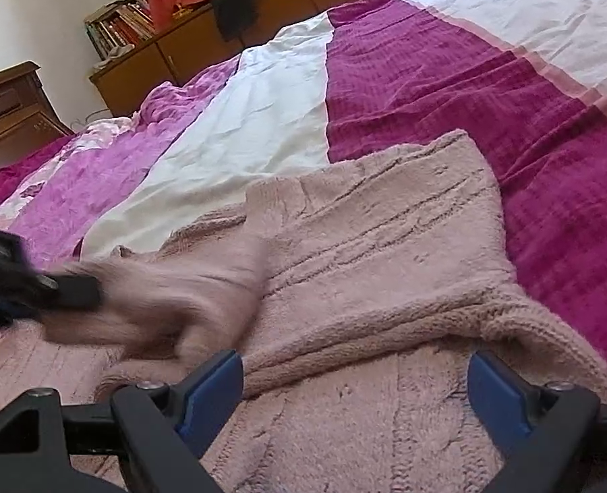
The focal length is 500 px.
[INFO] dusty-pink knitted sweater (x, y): (380, 252)
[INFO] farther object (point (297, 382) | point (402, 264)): point (402, 264)
